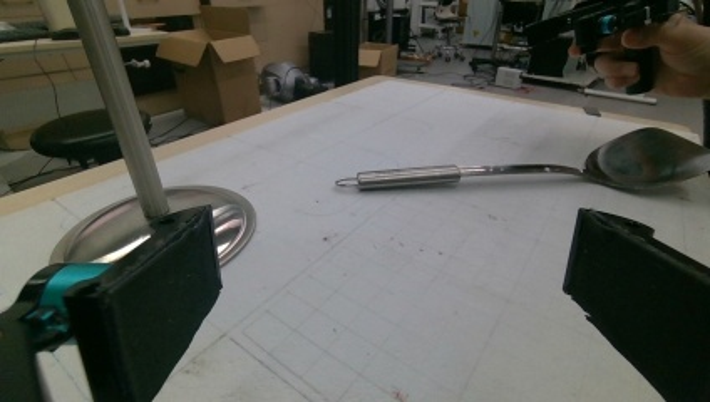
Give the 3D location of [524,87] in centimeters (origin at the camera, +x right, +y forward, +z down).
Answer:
(147.3, 309.7, -96.4)

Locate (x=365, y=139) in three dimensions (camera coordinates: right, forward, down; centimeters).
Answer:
(1.8, 52.7, -8.7)

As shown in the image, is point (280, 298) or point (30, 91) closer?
point (280, 298)

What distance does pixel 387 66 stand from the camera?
274.5 cm

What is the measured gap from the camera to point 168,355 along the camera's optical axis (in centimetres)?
6.8

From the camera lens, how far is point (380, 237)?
307mm

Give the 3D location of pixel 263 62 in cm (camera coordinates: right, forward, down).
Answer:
(-67.0, 270.2, -102.7)

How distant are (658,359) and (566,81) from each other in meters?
3.583

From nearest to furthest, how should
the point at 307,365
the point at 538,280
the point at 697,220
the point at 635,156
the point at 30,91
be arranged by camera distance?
the point at 307,365 → the point at 538,280 → the point at 697,220 → the point at 635,156 → the point at 30,91

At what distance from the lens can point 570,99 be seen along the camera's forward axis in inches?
110.47

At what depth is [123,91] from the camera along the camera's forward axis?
0.773 feet

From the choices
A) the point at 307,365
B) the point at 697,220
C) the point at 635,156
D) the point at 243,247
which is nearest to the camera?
the point at 307,365

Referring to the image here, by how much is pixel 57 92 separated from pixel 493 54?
332.6 centimetres

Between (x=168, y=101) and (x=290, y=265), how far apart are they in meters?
2.469

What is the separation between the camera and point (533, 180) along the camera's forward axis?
41.4cm

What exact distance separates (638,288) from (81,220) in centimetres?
39.1

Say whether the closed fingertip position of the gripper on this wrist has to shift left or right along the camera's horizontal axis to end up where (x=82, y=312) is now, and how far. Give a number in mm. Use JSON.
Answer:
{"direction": "left", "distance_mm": 51}

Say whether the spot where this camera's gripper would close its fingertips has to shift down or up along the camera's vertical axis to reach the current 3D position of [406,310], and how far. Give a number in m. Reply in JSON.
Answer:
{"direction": "down", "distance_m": 0.064}

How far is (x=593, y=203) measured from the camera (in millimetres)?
361

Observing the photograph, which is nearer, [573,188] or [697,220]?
[697,220]

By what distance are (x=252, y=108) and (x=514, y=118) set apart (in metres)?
1.868

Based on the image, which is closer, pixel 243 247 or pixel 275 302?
pixel 275 302

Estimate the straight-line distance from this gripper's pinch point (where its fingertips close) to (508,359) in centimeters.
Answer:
14.2

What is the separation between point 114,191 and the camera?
36.7 cm

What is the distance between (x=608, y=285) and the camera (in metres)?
0.072

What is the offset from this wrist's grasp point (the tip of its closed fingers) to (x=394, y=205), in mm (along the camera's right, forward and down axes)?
(30, 246, -2)

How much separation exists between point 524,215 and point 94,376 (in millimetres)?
351
